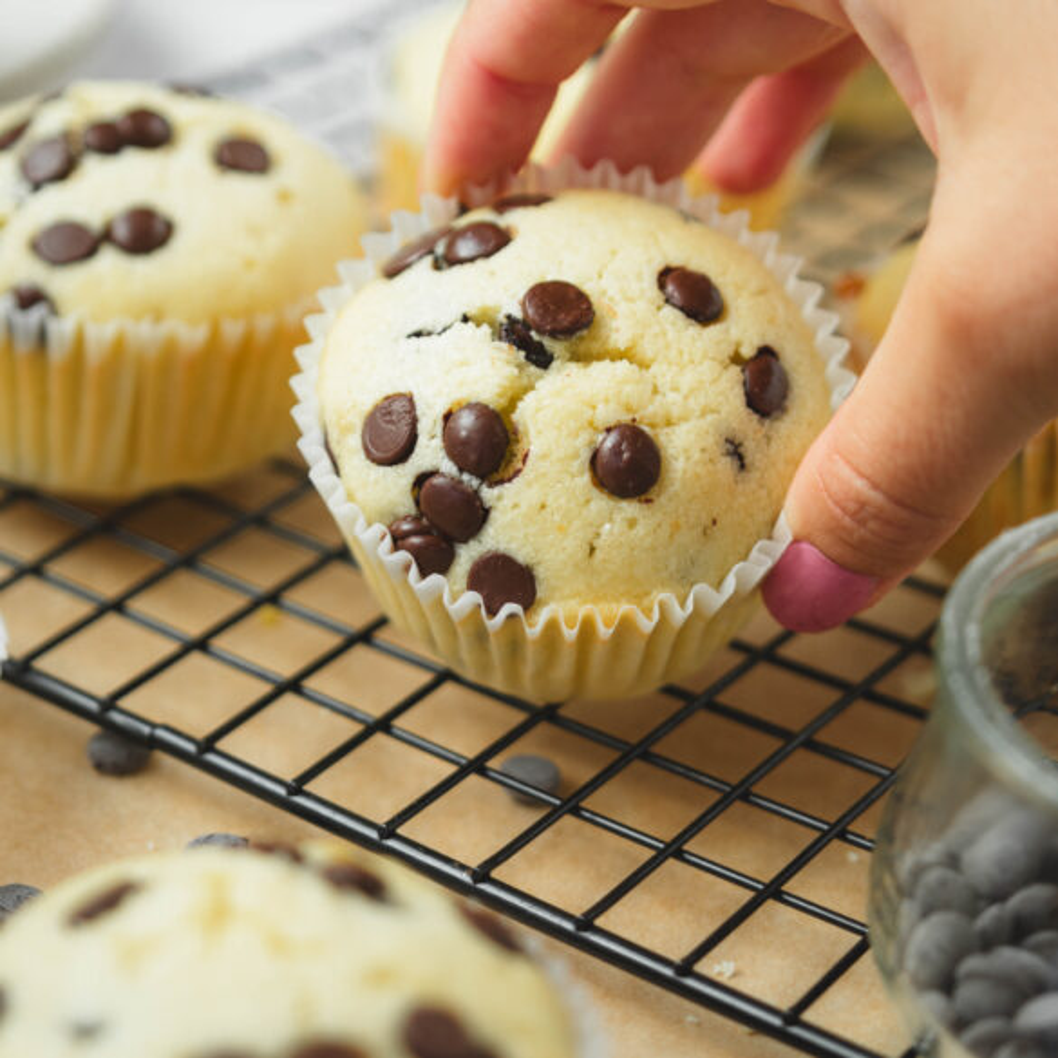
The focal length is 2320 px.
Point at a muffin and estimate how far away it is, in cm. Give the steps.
Position in the image: (566, 434)
Edge pixels: (447, 659), (686, 199)
Size in pixels = √((686 − 447)² + (659 − 199)²) = 518 px
Physical size ≈ 6.5 cm
Distance = focal length × physical size / size in pixels = 2320 × 6.5 / 518 = 29.1 cm
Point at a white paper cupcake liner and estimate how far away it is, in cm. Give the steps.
Position in the image: (547, 633)
Edge pixels: (552, 699), (557, 167)
Size in pixels = √((557 − 552)² + (699 − 167)²) = 532 px
Physical size ≈ 6.8 cm
Distance = focal length × physical size / size in pixels = 2320 × 6.8 / 532 = 29.7 cm
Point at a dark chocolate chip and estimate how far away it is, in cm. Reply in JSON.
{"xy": [626, 462], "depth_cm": 28.4}
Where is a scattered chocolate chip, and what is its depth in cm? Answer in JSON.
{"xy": [476, 438], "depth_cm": 28.5}
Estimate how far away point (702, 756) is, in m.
0.31
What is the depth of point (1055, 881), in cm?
23.8
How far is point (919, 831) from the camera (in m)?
0.25
